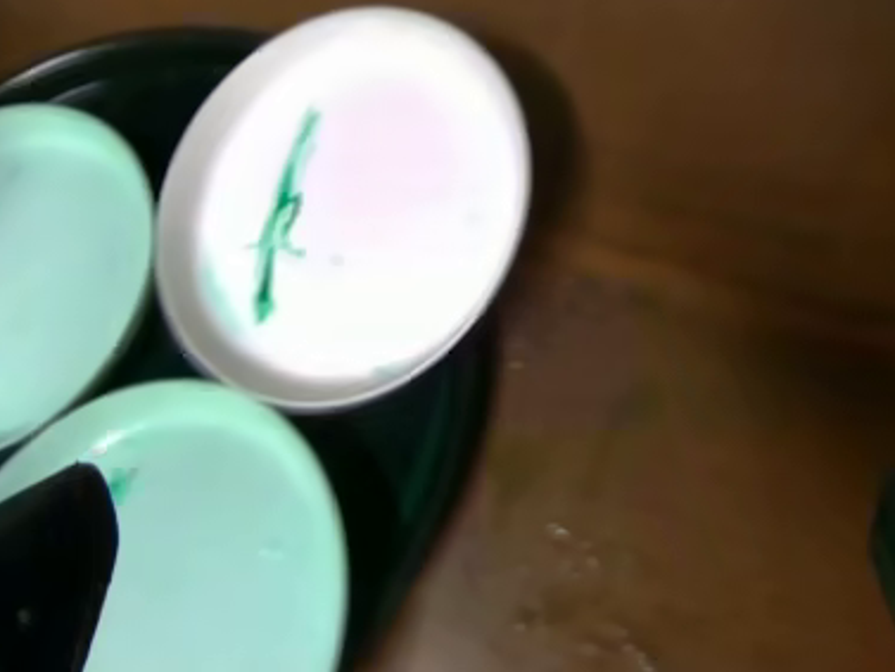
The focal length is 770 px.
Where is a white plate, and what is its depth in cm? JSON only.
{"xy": [347, 193], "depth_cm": 35.6}
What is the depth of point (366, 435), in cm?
32.9
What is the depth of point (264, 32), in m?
0.431
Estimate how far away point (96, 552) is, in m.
0.091
